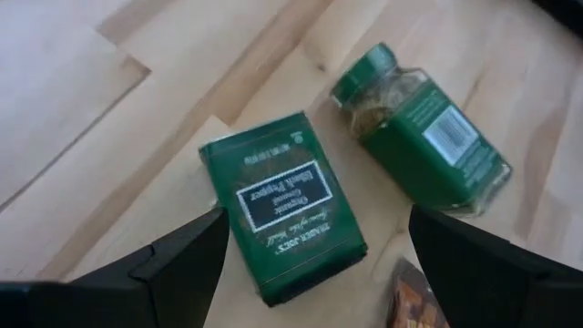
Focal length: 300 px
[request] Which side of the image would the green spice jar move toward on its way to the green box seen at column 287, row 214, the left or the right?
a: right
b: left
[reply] b
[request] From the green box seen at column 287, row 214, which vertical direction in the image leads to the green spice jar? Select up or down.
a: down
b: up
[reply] b
